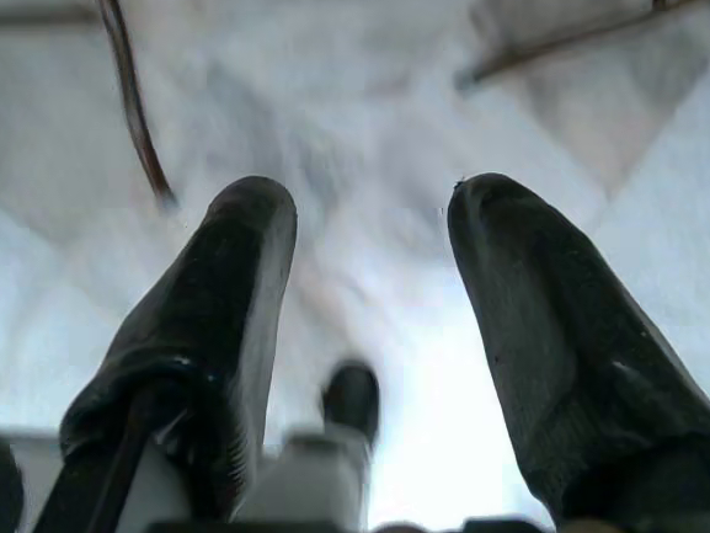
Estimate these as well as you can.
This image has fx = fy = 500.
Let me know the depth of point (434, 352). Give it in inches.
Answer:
Approximately 25.5in
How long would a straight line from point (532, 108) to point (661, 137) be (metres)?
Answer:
Approximately 0.188m
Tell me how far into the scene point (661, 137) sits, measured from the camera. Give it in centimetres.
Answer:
Approximately 68.7cm
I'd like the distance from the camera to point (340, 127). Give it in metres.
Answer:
Approximately 0.690m
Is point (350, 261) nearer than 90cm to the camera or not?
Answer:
Yes
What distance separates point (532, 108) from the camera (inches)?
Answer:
Approximately 27.2in
